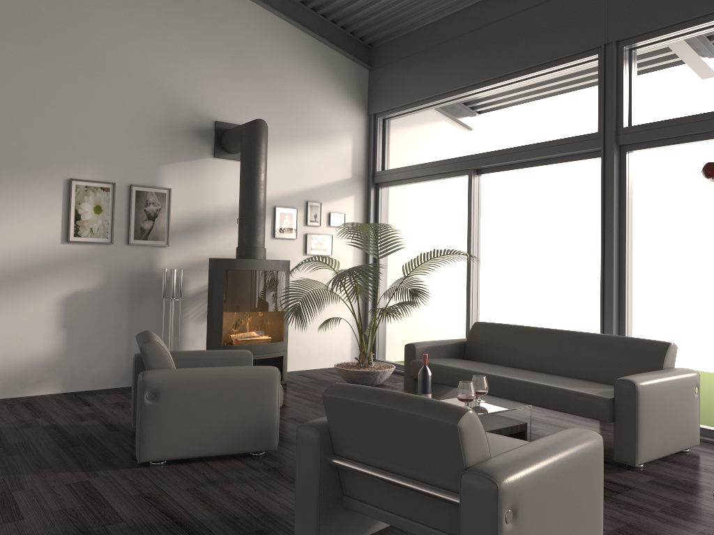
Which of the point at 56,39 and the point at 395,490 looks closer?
the point at 395,490

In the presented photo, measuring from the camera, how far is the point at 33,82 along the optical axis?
5.43 meters

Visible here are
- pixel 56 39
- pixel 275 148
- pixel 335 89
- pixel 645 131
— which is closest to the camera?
pixel 645 131

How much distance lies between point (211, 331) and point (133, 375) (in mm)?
1505

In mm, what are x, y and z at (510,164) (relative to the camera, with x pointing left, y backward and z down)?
(-1490, -6016, -775)

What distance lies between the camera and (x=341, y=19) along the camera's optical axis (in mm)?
7207

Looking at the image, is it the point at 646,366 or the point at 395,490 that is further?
the point at 646,366

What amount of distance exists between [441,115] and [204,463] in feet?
19.8

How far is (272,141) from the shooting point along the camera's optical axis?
22.5 feet

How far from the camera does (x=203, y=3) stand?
6388 millimetres

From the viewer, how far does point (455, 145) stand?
859cm

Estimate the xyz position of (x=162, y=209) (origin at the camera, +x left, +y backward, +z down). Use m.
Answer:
(1.91, -6.08, -0.34)

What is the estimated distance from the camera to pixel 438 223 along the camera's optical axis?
8.35m

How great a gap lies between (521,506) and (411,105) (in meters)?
5.66

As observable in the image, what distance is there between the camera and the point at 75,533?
2.66m

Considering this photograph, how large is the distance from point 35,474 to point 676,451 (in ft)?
12.6

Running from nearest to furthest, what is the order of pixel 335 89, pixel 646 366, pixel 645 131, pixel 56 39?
pixel 646 366
pixel 645 131
pixel 56 39
pixel 335 89

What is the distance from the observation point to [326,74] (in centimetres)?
730

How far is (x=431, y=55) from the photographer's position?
6.78 metres

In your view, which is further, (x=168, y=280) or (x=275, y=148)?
(x=275, y=148)

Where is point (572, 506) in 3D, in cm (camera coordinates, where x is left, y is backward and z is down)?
(-78, -223, 95)

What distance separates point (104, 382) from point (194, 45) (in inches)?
135

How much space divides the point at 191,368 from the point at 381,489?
1.75m
